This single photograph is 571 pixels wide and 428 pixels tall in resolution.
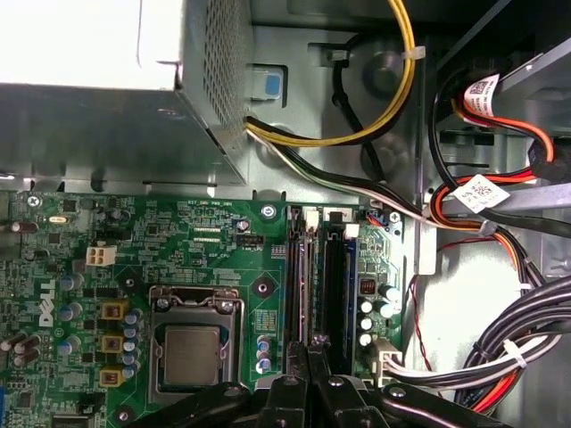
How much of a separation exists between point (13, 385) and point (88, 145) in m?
0.170

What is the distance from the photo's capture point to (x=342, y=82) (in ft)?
0.710

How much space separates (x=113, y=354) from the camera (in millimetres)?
198

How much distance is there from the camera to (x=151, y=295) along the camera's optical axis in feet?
0.649

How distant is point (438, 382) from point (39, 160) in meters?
0.199

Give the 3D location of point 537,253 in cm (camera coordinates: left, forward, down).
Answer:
(-12.2, 16.9, 1.7)

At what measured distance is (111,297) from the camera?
0.199 metres

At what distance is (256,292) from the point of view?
20.2 centimetres

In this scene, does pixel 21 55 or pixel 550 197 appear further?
pixel 550 197

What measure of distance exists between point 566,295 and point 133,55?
6.96 inches

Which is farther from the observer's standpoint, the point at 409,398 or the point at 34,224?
the point at 34,224

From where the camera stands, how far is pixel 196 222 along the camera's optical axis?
0.664 ft

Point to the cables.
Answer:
(526, 339)

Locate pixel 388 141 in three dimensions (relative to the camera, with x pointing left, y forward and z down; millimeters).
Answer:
(-64, 217, -48)

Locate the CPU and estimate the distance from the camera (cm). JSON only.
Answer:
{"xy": [192, 356], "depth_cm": 19.4}

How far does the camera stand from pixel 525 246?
185 mm

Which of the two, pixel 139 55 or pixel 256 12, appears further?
pixel 256 12

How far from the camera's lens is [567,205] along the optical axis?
10.4 cm

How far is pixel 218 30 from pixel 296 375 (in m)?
0.108
